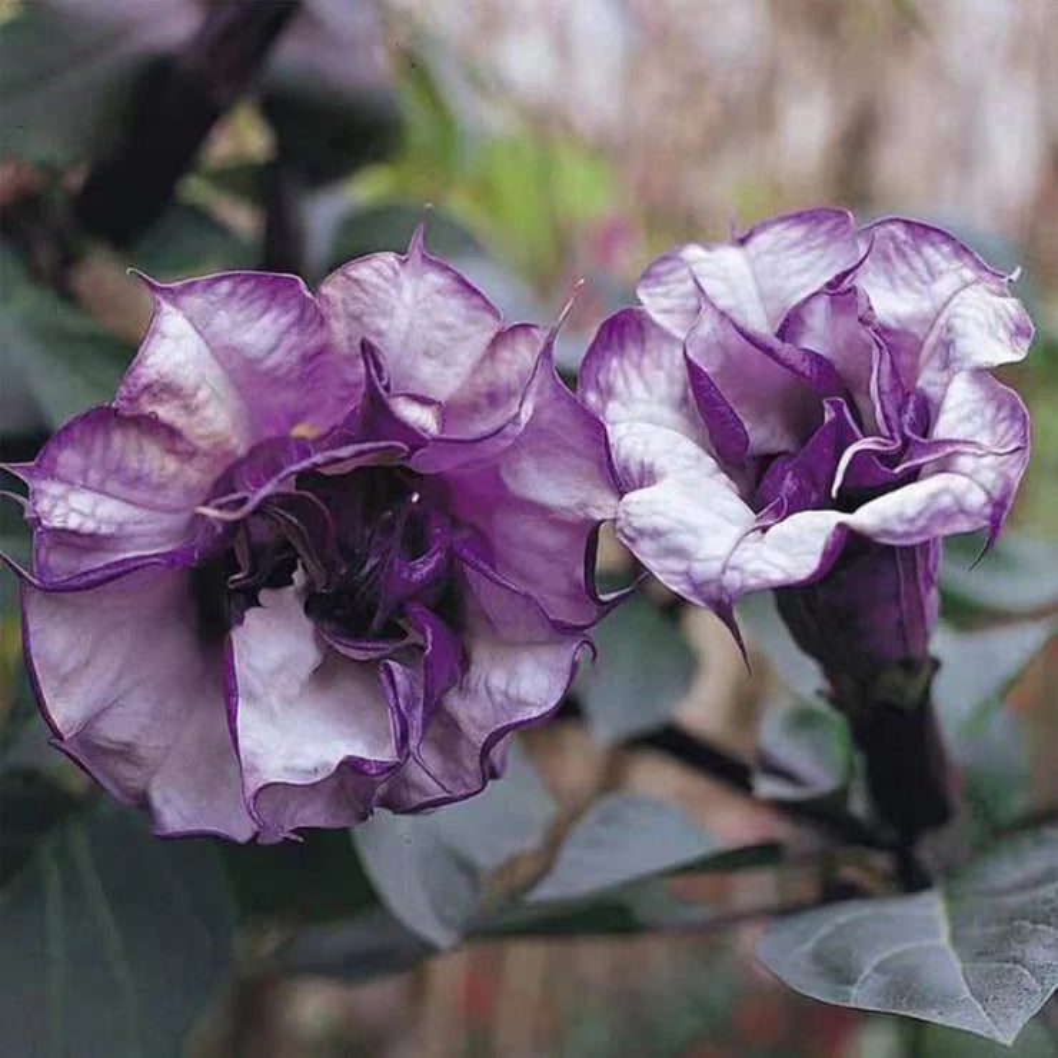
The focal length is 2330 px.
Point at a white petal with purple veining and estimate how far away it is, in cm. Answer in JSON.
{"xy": [140, 696], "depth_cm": 39.5}
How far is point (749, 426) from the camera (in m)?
0.403
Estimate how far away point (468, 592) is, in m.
0.398
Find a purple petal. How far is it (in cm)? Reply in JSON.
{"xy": [545, 499], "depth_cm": 38.8}
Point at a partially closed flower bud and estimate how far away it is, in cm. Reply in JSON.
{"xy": [817, 432], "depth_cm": 39.2}
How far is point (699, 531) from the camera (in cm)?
36.9
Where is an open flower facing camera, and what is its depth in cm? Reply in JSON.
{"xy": [315, 551], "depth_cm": 39.6}
